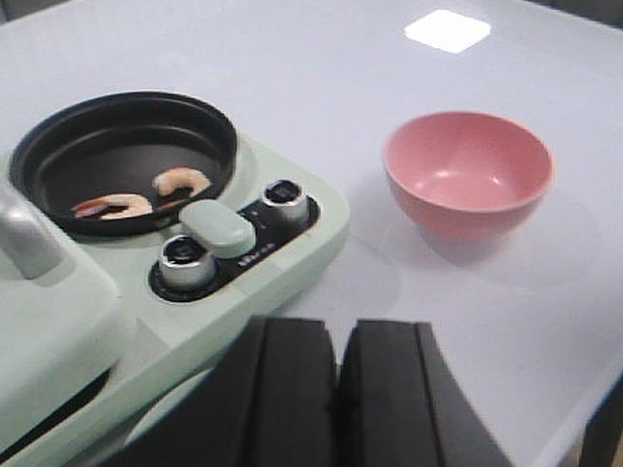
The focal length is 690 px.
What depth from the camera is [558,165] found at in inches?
24.95

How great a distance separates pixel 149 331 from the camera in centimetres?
42.5

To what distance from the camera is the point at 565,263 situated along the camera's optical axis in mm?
539

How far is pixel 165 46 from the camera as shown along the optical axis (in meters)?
0.838

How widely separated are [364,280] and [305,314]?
54mm

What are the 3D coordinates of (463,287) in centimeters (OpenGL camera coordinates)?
(11.5, -4.1, -52.3)

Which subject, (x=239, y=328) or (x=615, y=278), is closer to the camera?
(x=239, y=328)

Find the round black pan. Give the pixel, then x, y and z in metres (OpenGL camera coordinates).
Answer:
(125,158), at (-0.151, 0.061, -0.572)

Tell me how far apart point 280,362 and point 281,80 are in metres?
0.695

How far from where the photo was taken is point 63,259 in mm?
389

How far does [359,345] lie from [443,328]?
403 mm

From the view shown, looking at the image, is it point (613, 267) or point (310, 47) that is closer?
point (613, 267)

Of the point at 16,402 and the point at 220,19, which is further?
the point at 220,19

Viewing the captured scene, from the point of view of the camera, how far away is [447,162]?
23.77 inches

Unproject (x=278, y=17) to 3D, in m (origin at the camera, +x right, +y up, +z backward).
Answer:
(-0.042, 0.276, -0.886)

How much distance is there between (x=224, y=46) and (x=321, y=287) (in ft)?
1.377

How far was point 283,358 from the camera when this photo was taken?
0.336 ft

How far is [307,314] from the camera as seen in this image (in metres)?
0.511
